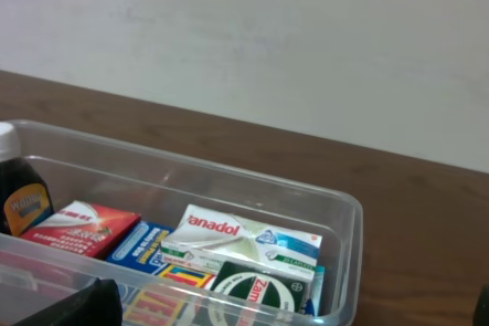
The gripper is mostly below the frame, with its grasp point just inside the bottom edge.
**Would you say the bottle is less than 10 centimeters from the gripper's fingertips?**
no

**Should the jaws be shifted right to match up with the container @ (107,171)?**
no

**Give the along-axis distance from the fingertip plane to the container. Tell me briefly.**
Roughly 22.4 centimeters ahead of the tips.

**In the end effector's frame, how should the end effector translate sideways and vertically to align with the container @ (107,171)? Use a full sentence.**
The gripper should go 17.4 centimeters to the left and 5.7 centimeters down.

